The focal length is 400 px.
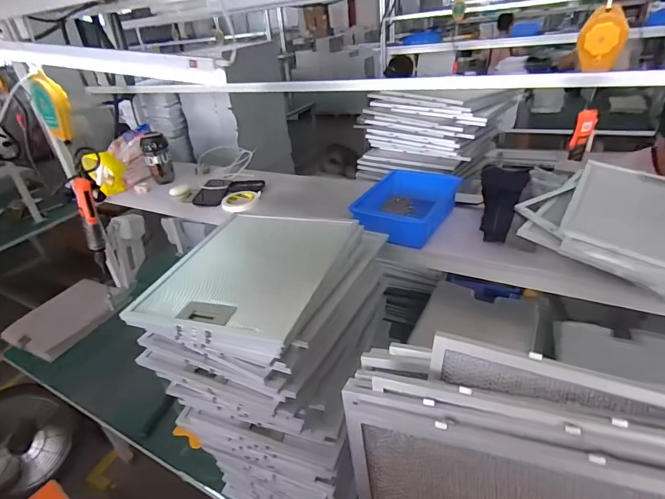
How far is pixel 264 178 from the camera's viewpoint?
1199 millimetres

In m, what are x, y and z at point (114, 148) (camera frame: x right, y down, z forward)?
(-0.696, -0.322, 1.239)

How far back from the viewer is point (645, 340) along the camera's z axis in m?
1.006

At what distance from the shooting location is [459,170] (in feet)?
3.794

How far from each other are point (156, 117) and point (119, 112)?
12.0 centimetres

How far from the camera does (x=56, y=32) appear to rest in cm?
116.0

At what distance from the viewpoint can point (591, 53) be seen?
926mm

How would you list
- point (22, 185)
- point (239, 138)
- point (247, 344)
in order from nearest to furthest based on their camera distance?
point (247, 344)
point (239, 138)
point (22, 185)

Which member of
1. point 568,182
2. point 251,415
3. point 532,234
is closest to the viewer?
point 251,415

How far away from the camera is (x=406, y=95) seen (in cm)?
111.9

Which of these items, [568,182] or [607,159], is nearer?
[568,182]

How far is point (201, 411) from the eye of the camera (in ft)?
2.313

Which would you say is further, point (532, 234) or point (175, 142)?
point (175, 142)

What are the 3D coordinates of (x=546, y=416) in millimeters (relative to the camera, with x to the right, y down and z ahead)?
(171, 134, 325)

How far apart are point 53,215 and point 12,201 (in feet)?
0.688

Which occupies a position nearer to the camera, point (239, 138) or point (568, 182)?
point (568, 182)

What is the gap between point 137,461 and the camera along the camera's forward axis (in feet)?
5.497

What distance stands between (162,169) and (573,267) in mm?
1132

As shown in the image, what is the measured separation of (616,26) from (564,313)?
102.5 centimetres

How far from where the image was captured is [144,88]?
4.240 ft

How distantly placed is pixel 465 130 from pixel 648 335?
0.684 meters

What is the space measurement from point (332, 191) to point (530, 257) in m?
0.606

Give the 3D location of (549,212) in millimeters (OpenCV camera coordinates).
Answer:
(415, -70, 776)
